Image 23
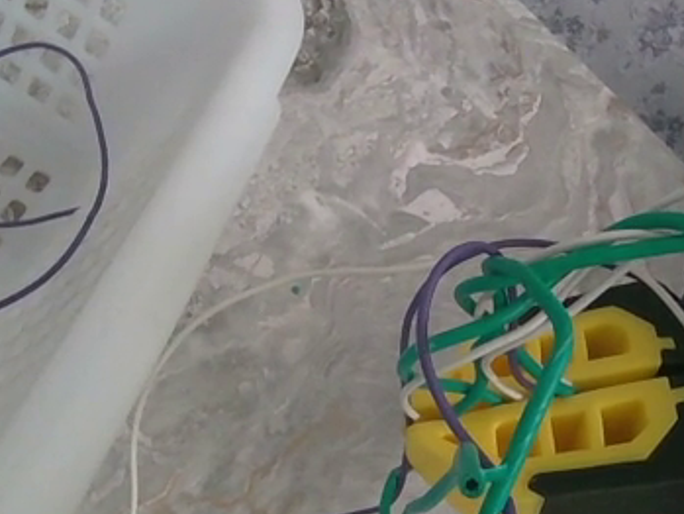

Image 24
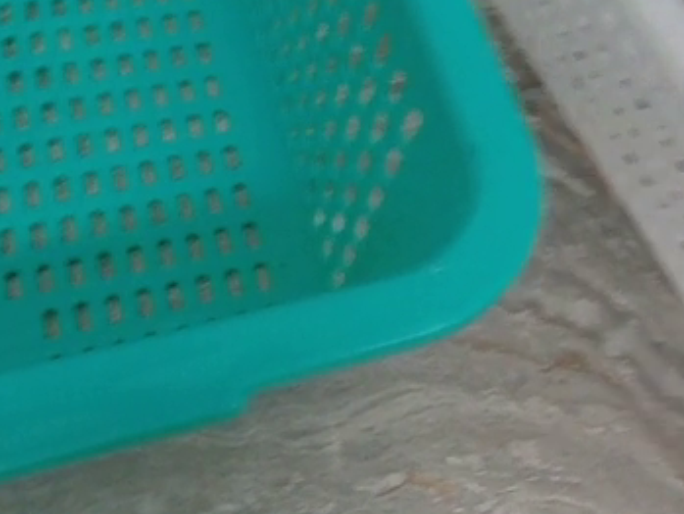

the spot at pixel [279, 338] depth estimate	4.9 inches
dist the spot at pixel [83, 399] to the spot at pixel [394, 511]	4.7 inches
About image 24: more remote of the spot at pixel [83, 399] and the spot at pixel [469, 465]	the spot at pixel [469, 465]
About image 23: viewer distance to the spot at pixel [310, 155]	14.3 inches
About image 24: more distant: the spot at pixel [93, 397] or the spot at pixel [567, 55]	the spot at pixel [567, 55]
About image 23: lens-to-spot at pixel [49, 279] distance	8.9 inches
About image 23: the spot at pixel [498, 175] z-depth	16.9 inches
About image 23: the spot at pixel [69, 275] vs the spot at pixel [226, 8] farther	the spot at pixel [226, 8]
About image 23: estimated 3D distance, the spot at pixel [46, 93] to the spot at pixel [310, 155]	4.7 inches
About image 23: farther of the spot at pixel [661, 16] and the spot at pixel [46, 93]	the spot at pixel [661, 16]
